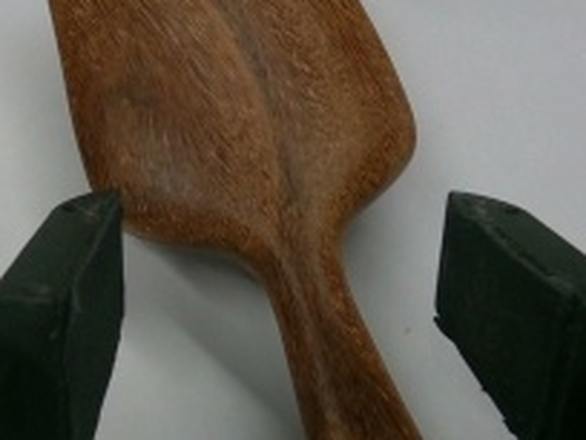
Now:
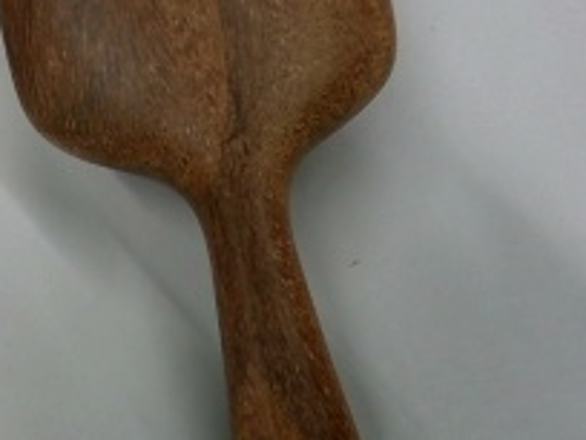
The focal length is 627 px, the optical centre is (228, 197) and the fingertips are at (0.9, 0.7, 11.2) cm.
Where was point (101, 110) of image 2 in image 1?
[169, 192]
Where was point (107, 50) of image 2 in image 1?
[172, 143]
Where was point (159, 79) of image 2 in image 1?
[219, 161]
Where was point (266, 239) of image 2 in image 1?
[328, 292]
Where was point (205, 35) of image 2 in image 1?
[254, 124]
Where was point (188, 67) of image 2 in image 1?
[242, 150]
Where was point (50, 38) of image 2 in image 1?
[121, 139]
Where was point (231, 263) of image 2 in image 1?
[298, 316]
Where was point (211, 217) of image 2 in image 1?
[275, 277]
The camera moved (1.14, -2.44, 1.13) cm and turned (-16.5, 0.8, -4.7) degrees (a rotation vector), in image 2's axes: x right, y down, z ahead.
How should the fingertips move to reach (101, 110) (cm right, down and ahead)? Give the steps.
Match in image 1: (169, 192)
Lens distortion: small
With the camera's turn undone = (169, 192) rotated by (16.5, -0.8, 4.7) degrees = (165, 0)
Parallax in y = 0 − 110 = -110 px
Pixels from centre = 0 − 197 = -197 px
Depth = (focal length × move down − pixels from centre × move ahead) ÷ parallax = (627 × (-2.44) − (-197) × 1.13) ÷ (-110) = (-1529.88 − (-222.61)) ÷ (-110) = -1307.27 ÷ (-110) = 11.9 cm
Right of the camera = (x − centre x) × depth ÷ focal length = (101 − 228) × 11.9 ÷ 627 = -2.4 cm
Down from the camera = (y − centre y) × depth ÷ focal length = (110 − 197) × 11.9 ÷ 627 = -1.7 cm
From the fingertips = (right, down, depth) − fingertips = (-2.4, -1.7, 11.9) − (0.9, 0.7, 11.2) = (-3.3, -2.4, 0.7) cm
Between the fingers? no
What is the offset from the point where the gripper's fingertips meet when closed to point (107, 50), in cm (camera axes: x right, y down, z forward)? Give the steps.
Match in image 1: (172, 143)
Lens distortion: small
With the camera's turn undone = (172, 143) rotated by (16.5, -0.8, 4.7) degrees = (172, -54)
Parallax in y = -54 − 50 = -104 px
Pixels from centre = -54 − 197 = -251 px
Depth = (focal length × move down − pixels from centre × move ahead) ÷ parallax = (627 × (-2.44) − (-251) × 1.13) ÷ (-104) = (-1529.88 − (-283.63)) ÷ (-104) = -1246.25 ÷ (-104) = 12.0 cm
Right of the camera = (x − centre x) × depth ÷ focal length = (107 − 228) × 12.0 ÷ 627 = -2.3 cm
Down from the camera = (y − centre y) × depth ÷ focal length = (50 − 197) × 12.0 ÷ 627 = -2.8 cm
From the fingertips = (right, down, depth) − fingertips = (-2.3, -2.8, 12.0) − (0.9, 0.7, 11.2) = (-3.2, -3.5, 0.8) cm
Between the fingers? no
